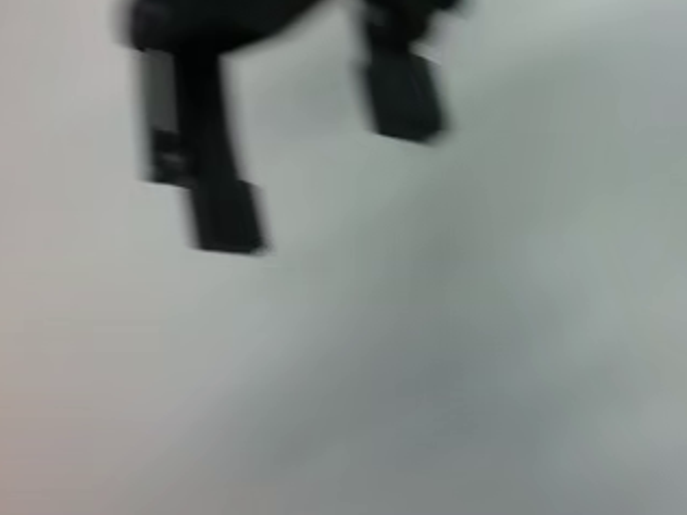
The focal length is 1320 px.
1. How far back from the lens is point (598, 66) in centimetres? Reply in plain English.
It's roughly 43.9 cm from the lens.
2. I'm checking: point (351, 81) further than 20 cm from the camera?
yes
3. Please determine how far apart point (672, 124) and point (479, 153) are. Answer in centimetres. Reply in plain English.
About 6.3 cm.
4. Which is farther from the spot the photo was taken from, point (672, 124) or point (277, 46)? Reply in plain English.
point (277, 46)
5. I'd like to know the distance between point (648, 79) and point (590, 342). Answer in centimetres. Reply in plain English.
About 10.2 cm, straight-line.
6. Does point (590, 342) sit beyond the 20 cm mark from the camera?
yes
7. Point (479, 153): more than 20 cm from the lens or not?
yes
8. In this picture, how far from the camera is point (648, 79) in centimetres? Reply in plain English.
About 42.8 cm from the camera.
